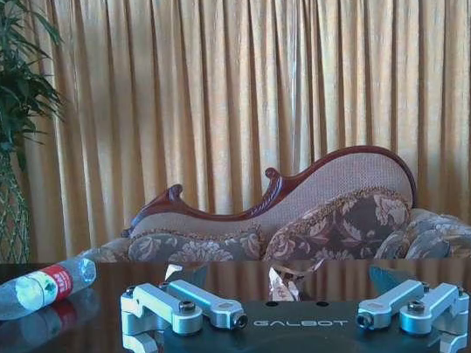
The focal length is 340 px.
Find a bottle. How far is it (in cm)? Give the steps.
Pixel: (32, 291)
Edges: (38, 271), (50, 303)
Apparent size = sqrt((50 - 38)^2 + (303 - 271)^2) = 34 px
True size ≈ 5.9 cm
Depth = focal length * true size / apparent size = 340 * 5.9 / 34 = 59.0 cm
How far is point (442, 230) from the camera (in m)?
1.43
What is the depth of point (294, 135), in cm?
244.0
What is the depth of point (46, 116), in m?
2.47
